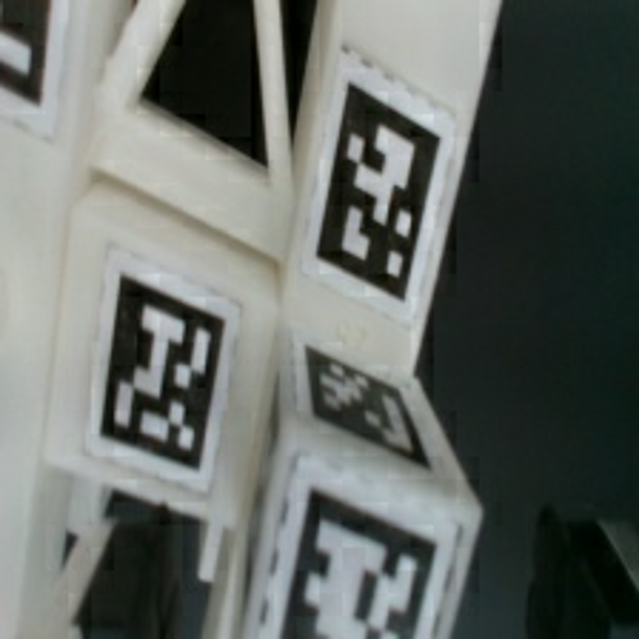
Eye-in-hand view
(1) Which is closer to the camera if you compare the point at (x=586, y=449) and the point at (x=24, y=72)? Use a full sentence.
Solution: Comparing how far the point at (x=586, y=449) and the point at (x=24, y=72) are from the camera, the nearer is the point at (x=24, y=72).
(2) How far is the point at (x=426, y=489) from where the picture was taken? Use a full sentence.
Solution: Looking through the camera, the point at (x=426, y=489) is about 6.6 centimetres away.
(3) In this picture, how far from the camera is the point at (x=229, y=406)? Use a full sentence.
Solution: The point at (x=229, y=406) appears at a camera distance of 9.3 centimetres.
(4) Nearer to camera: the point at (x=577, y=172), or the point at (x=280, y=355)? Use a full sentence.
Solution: Comparing the point at (x=577, y=172) with the point at (x=280, y=355), the nearer to the camera is the point at (x=280, y=355).
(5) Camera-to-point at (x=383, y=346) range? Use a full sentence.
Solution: Seen from the camera, the point at (x=383, y=346) lies at a depth of 9.6 centimetres.
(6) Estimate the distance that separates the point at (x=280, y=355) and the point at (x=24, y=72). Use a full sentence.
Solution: The distance of the point at (x=280, y=355) from the point at (x=24, y=72) is about 5.1 centimetres.
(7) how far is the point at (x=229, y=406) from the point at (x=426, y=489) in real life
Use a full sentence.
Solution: The estimated distance from the point at (x=229, y=406) to the point at (x=426, y=489) is 4.4 centimetres.
